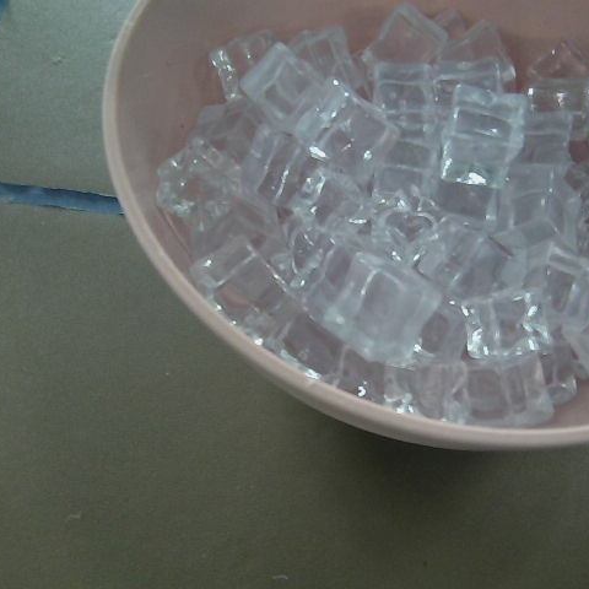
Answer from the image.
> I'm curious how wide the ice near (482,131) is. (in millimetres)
I'd say 27 millimetres.
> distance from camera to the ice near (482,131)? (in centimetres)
19.2 centimetres.
